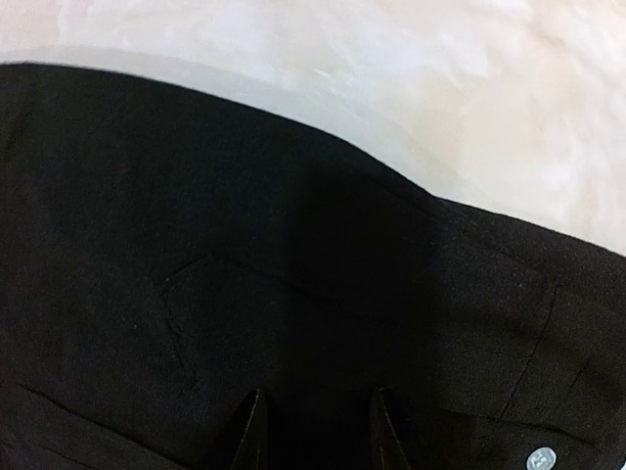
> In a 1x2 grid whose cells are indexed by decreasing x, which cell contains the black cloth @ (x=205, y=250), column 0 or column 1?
column 1
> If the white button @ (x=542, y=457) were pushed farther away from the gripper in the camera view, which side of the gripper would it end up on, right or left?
right
